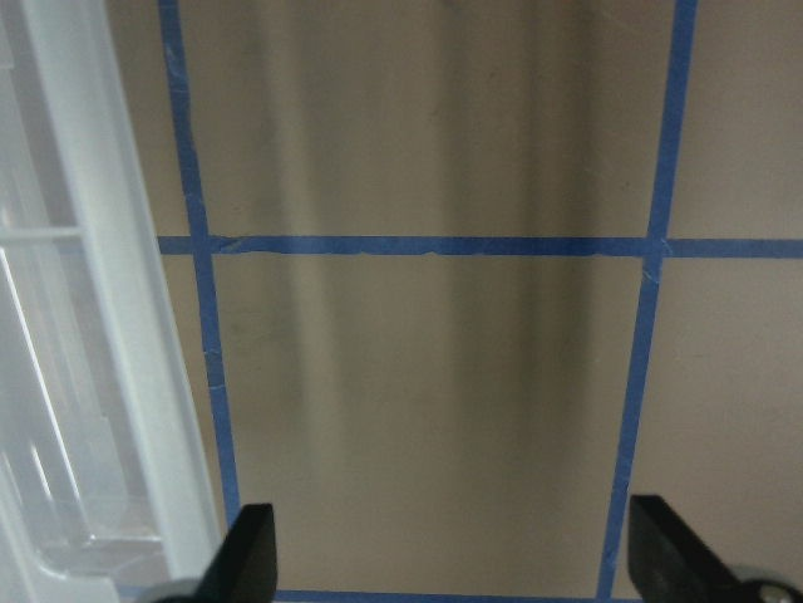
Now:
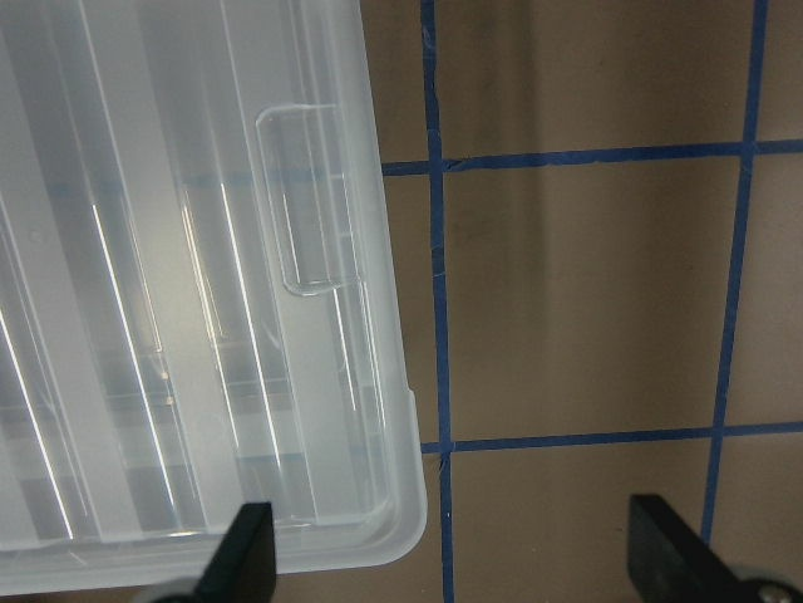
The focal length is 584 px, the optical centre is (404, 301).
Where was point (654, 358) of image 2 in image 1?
[517, 510]
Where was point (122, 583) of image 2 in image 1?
out of view
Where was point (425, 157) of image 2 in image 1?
[185, 232]
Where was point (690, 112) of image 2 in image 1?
[570, 190]
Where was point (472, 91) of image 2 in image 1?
[244, 142]
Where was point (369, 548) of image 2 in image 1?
out of view
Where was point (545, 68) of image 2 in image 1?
[350, 115]
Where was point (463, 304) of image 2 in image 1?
[253, 427]
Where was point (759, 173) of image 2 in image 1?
[671, 282]
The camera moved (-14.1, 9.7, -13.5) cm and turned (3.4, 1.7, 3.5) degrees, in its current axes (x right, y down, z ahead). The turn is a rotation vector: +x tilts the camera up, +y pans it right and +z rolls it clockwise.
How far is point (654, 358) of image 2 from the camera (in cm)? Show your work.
Match in image 1: (517, 510)
Lens distortion: small
Without the rotation = (517, 510) rotated by (-3.4, -1.7, -3.5) degrees = (515, 542)
Shift in y = 542 − 358 = 184 px
Pixels from centre = 542 − 301 = 241 px
Depth = (focal length × move down − pixels from centre × move ahead) / shift = (584 × 9.7 − 241 × (-13.5)) / 184 = (5664.8 − (-3253.5)) / 184 = 8918.3 / 184 = 48.5 cm
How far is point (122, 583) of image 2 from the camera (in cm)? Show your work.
Match in image 1: out of view, so can't triangulate
Estimated depth ≈ 35.6 cm
